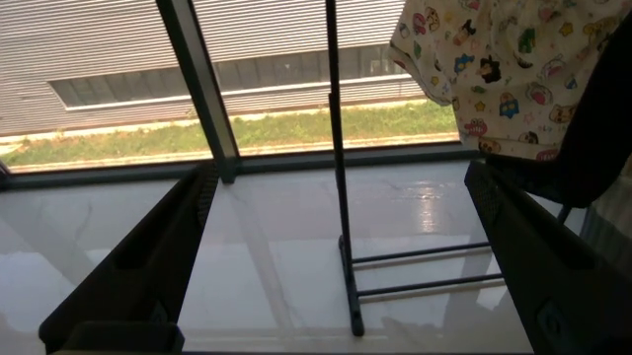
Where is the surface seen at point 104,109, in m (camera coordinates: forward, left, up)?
(1.240, 0.809, 0.267)

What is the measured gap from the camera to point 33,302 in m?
0.917

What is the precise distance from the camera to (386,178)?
44.80 inches

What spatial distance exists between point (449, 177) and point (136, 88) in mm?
1180

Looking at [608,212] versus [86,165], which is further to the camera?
[86,165]

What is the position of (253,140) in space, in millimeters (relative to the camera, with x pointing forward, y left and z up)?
(1331, 246, 157)

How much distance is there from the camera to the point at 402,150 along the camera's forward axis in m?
1.204

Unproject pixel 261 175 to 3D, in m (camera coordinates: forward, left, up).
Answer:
(1.212, 0.194, 0.013)

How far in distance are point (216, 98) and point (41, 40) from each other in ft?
1.952

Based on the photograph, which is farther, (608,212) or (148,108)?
(148,108)

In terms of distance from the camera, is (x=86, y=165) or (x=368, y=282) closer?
(x=368, y=282)

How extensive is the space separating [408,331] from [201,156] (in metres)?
1.012

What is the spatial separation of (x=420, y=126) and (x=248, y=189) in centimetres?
71.5

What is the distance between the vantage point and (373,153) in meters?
1.208

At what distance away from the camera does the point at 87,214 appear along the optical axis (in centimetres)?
113.7

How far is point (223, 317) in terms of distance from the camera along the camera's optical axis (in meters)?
0.863

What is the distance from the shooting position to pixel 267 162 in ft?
4.003

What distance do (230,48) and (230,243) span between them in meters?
0.654

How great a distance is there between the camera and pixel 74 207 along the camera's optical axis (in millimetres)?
1166

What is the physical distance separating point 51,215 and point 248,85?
33.52 inches

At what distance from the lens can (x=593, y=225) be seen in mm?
956
